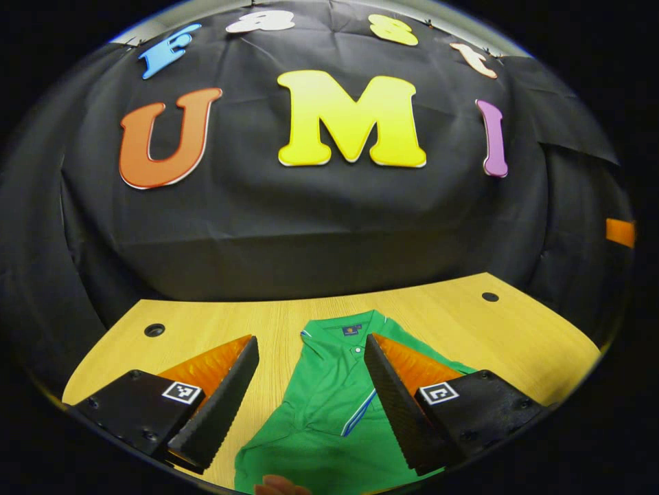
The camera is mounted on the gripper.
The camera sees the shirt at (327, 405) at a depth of 7.8 inches.
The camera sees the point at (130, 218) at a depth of 14.3 inches.
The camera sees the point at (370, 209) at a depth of 17.9 inches.
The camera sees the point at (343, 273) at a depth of 19.6 inches.
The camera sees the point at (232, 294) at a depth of 18.8 inches.
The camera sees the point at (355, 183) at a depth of 17.2 inches.
